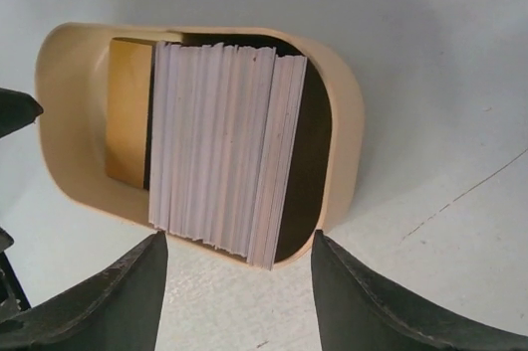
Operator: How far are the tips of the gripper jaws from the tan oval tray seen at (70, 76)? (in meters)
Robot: 0.180 meters.
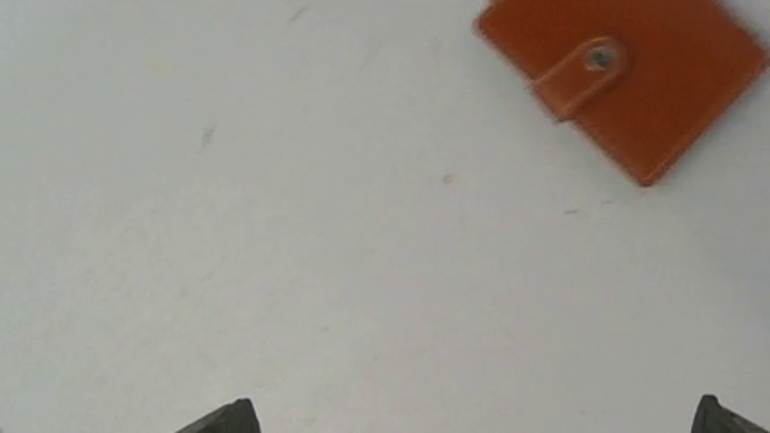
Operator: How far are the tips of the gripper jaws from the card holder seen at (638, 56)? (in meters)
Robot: 0.228 meters.
